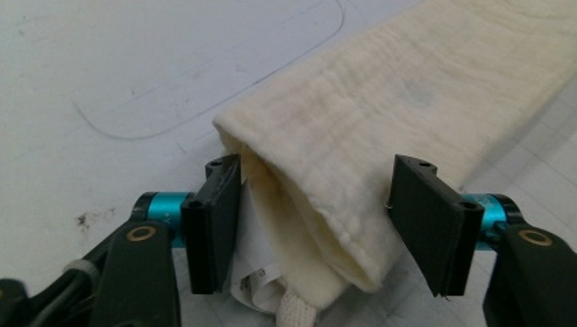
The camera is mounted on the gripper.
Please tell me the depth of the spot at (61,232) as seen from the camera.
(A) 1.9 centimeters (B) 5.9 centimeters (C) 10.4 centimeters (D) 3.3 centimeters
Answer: (C)
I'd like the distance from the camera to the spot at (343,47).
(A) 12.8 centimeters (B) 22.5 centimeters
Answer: (A)
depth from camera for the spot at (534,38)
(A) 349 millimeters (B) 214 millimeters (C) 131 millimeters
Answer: (C)
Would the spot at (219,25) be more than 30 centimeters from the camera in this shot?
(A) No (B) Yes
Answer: (A)
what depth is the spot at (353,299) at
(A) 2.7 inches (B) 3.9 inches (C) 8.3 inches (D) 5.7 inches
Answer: (B)
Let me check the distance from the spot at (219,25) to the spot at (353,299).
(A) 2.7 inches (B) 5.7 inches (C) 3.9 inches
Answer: (B)
